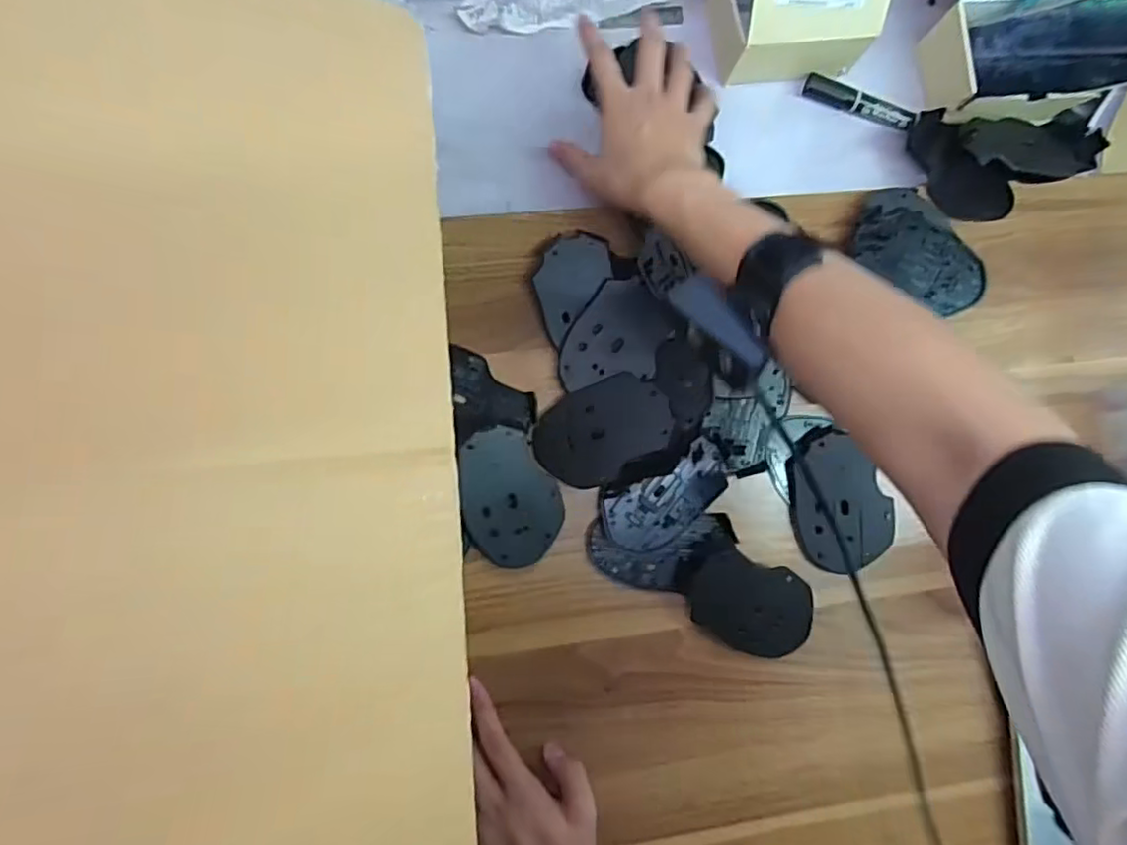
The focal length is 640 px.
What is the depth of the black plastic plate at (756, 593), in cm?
50.6
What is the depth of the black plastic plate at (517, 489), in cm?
49.6
